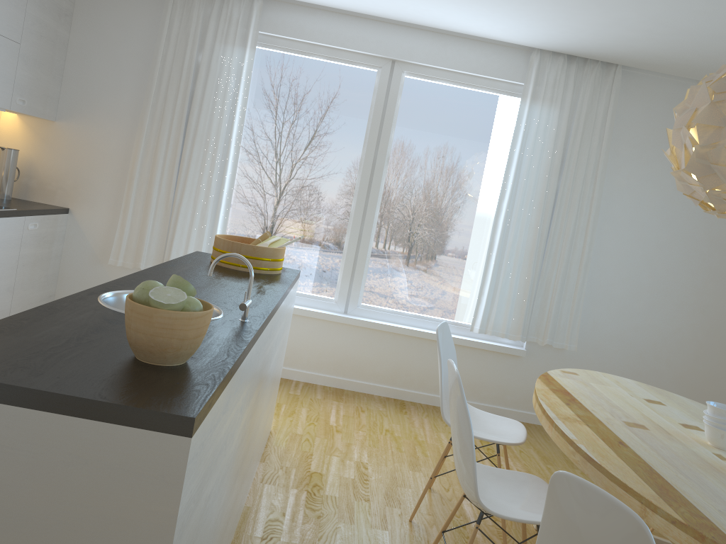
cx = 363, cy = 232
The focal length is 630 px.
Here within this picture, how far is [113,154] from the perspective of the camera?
4.56 m

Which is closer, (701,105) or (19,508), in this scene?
(19,508)

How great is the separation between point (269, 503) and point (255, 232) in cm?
227

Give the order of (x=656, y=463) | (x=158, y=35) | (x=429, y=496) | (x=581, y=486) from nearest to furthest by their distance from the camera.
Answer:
(x=581, y=486) < (x=656, y=463) < (x=429, y=496) < (x=158, y=35)

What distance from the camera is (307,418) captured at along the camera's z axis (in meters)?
3.94

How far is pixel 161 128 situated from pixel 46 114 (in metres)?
0.79

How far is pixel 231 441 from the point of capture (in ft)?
6.04

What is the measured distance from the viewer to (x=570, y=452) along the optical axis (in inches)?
86.7

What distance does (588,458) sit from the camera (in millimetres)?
2081

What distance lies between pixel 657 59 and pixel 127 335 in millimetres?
3977

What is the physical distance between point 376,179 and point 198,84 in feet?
4.71

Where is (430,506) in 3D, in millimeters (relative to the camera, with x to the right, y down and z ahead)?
(333, 1345, 3082)

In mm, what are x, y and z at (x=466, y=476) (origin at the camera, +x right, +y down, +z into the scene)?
(352, 829, 2129)

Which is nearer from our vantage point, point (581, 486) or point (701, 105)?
point (581, 486)

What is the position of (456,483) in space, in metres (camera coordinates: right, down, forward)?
(0.51, 1.36, 3.40)

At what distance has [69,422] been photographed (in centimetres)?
119

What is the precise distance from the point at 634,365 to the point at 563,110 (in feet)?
6.49

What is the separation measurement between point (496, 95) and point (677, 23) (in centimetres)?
141

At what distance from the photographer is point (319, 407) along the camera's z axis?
4178mm

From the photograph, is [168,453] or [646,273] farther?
[646,273]

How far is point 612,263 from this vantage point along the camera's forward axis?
466 cm

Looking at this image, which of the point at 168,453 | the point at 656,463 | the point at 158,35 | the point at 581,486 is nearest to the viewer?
the point at 168,453

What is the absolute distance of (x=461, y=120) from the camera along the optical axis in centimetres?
467
